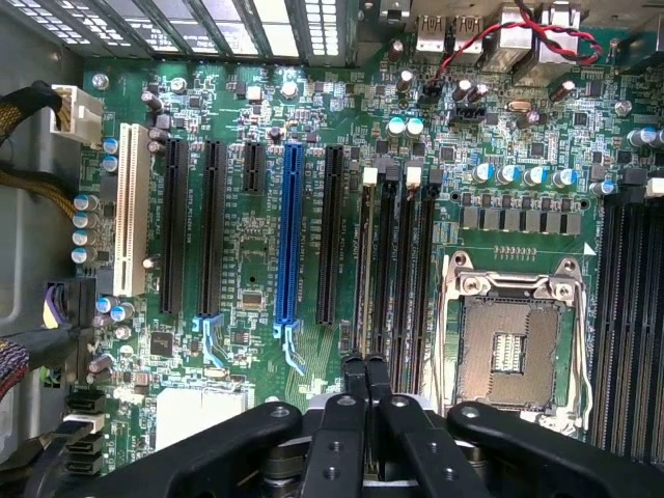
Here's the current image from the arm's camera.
Depth to the glossy green fibreglass motherboard near (x=250, y=260), please.
A) 0.072 m
B) 0.042 m
C) 0.214 m
D) 0.125 m
C
What depth would a depth sensor at the camera report for the point at (x=288, y=105)?
A) 0.390 m
B) 0.114 m
C) 0.211 m
D) 0.061 m
C
What distance separates the point at (x=205, y=38) from the camera?
A) 0.023 m
B) 0.046 m
C) 0.094 m
D) 0.190 m
D
